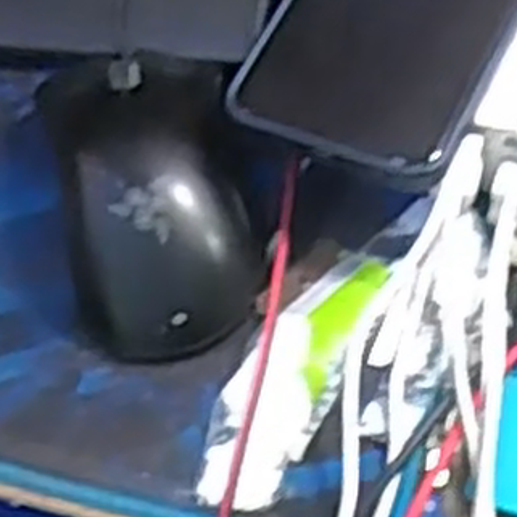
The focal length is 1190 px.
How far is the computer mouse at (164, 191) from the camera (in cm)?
41.7
